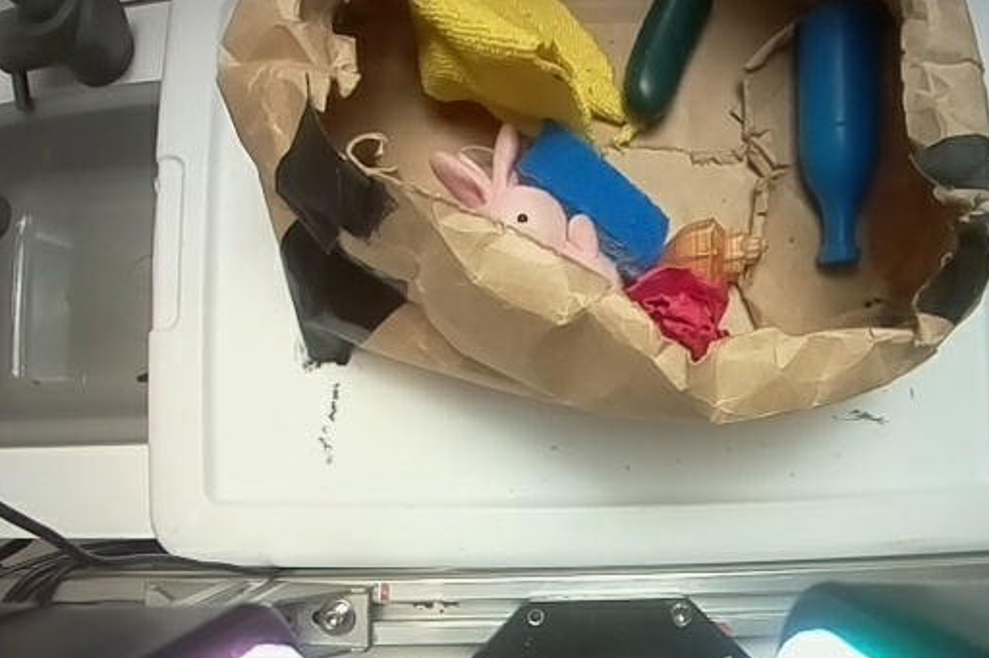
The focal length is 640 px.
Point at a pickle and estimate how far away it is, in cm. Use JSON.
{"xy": [667, 41], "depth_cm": 27.4}
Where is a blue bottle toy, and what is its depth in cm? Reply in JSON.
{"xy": [837, 109], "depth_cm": 25.9}
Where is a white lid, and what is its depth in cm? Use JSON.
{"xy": [574, 469], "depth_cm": 27.0}
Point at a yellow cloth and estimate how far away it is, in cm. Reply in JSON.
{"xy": [505, 33], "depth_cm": 21.9}
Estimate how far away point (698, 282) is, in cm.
24.8
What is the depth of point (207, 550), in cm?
27.3
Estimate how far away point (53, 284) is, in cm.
29.9
